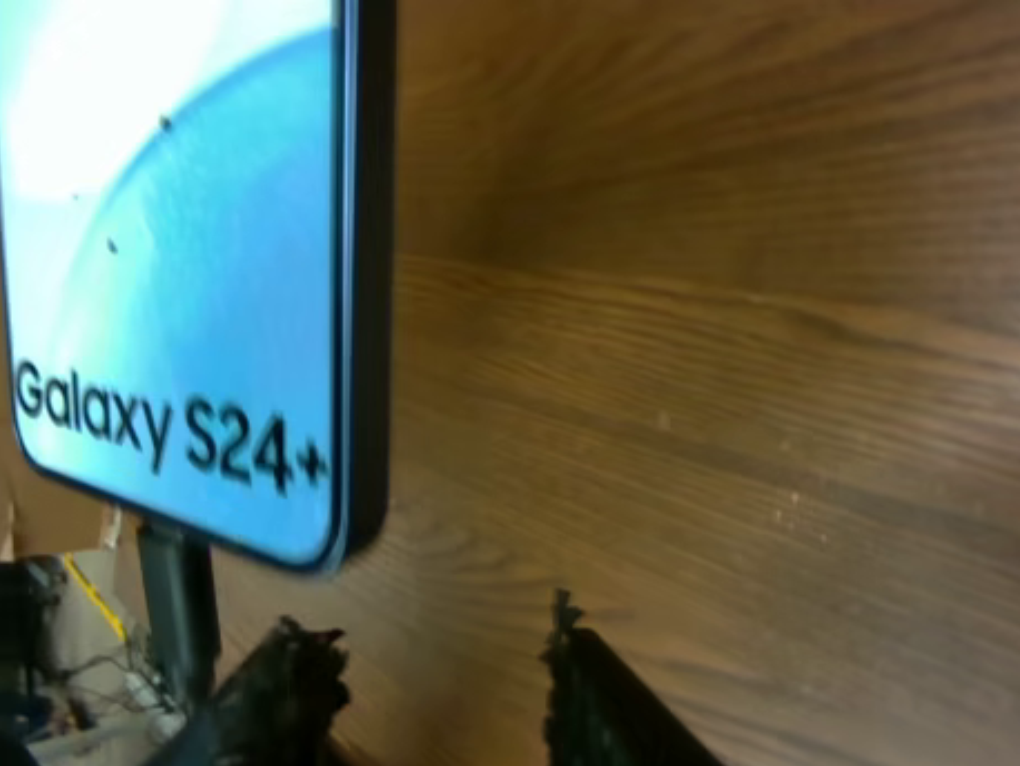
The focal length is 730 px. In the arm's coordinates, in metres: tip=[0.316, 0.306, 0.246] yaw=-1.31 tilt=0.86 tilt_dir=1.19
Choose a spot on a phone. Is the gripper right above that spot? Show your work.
Phone: pixel (192, 112)
Where the gripper would land: (901, 509)
Gap right in the image ~ -0.011 m
Gap up in the image ~ 0.066 m
Image right, in the arm's axes = (cos(yaw), sin(yaw)) = (cos(-1.31), sin(-1.31)) = (0.258, -0.966)
Image up, in the arm's axes = (-sin(yaw), cos(yaw)) = (0.966, 0.258)
Move = gap right * image right + gap up * image up = -0.011 * (0.258, -0.966) + 0.066 * (0.966, 0.258) = (0.061, 0.028) m
New position = tip + move = (0.316, 0.306) + (0.061, 0.028) = (0.377, 0.334) m
Distance to move = sqrt(0.061**2 + 0.028**2) = 0.067 m
Lined up (within 0.02 m)? 0.067 >= 0.02, so no
